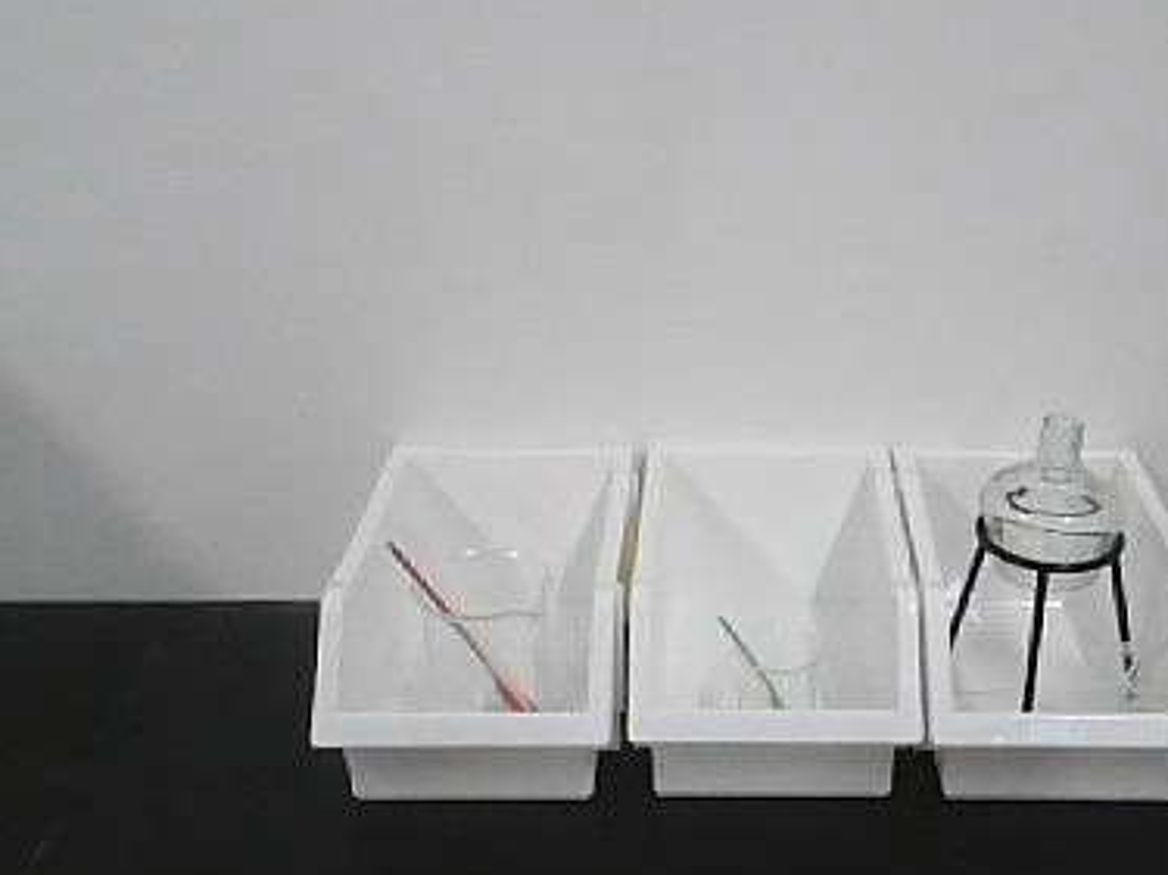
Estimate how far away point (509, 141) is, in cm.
89.9
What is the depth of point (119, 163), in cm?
91.1
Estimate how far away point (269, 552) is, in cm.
101.0
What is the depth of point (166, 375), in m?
0.966
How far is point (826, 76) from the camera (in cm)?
88.6
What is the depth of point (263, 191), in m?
0.915
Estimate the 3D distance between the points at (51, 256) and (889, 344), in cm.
51.7
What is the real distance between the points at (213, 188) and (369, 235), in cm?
9.5
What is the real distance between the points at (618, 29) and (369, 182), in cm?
17.3
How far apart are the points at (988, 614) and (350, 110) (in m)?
0.502
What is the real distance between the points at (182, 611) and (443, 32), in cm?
42.4
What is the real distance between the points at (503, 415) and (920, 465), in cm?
26.6
